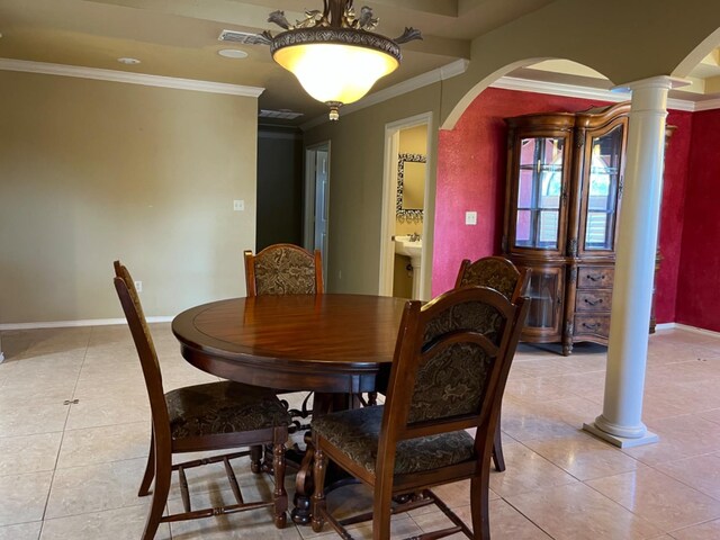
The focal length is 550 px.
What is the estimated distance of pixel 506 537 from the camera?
204 centimetres

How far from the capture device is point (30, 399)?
323 cm

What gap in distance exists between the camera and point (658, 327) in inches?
229

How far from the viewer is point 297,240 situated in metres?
8.83

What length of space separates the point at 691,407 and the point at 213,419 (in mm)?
3063

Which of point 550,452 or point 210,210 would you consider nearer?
point 550,452

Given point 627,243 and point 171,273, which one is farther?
point 171,273

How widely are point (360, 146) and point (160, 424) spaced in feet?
15.0

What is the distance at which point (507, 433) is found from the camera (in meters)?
2.99

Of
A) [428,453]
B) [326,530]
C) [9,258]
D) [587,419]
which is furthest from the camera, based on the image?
[9,258]

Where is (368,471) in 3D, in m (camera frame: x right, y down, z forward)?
(0.03, 0.62, 1.69)

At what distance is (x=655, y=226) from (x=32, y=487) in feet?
10.2

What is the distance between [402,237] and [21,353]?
3.80 meters

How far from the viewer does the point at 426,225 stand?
475cm

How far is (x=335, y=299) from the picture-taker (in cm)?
288

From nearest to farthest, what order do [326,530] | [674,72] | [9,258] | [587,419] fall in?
[326,530]
[674,72]
[587,419]
[9,258]

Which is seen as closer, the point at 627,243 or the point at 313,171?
the point at 627,243

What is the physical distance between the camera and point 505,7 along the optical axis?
337 cm

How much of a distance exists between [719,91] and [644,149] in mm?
3195

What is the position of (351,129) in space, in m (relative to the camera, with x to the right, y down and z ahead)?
(-0.09, -1.57, 6.22)

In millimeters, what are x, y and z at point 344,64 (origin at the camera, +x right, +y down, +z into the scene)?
(-60, -811, 2189)

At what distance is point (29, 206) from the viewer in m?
4.97

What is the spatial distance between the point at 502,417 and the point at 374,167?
3.18 m
